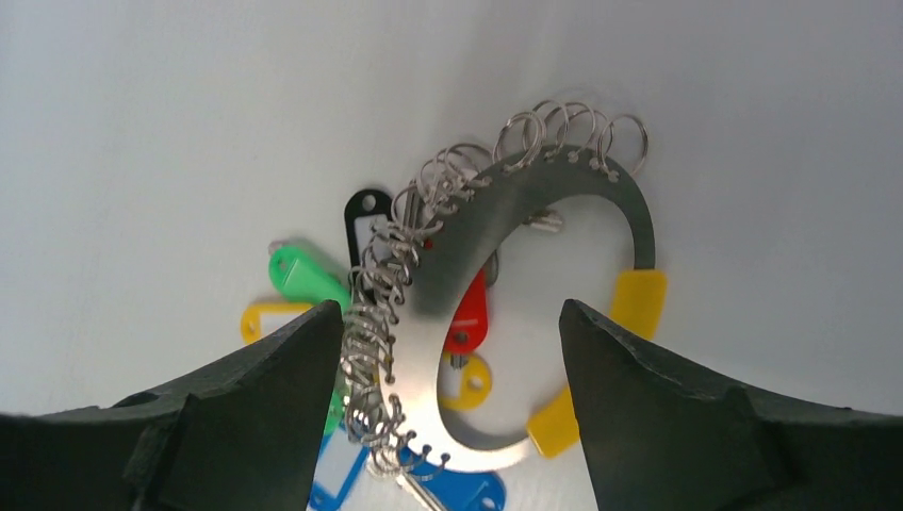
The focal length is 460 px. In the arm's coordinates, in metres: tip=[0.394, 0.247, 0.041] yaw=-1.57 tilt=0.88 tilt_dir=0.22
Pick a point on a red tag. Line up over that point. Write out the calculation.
Red tag: pixel (469, 329)
Where the gripper would land: (468, 297)
Gap right in the picture ≈ -0.001 m
Gap up in the picture ≈ -0.012 m
Picture right, in the arm's axes = (cos(yaw), sin(yaw)) = (cos(-1.57), sin(-1.57)) = (0.001, -1.000)
Picture up, in the arm's axes = (-sin(yaw), cos(yaw)) = (1.000, 0.001)
Move = gap right * picture right + gap up * picture up = -0.001 * (0.001, -1.000) + (-0.012) * (1.000, 0.001) = (-0.012, 0.001) m
Target = tip + move = (0.394, 0.247) + (-0.012, 0.001) = (0.382, 0.248) m
Length of the move = sqrt((-0.012)^2 + 0.001^2) = 0.012 m
Lined up to begin with (within 0.02 m)? 0.012 < 0.02, so yes
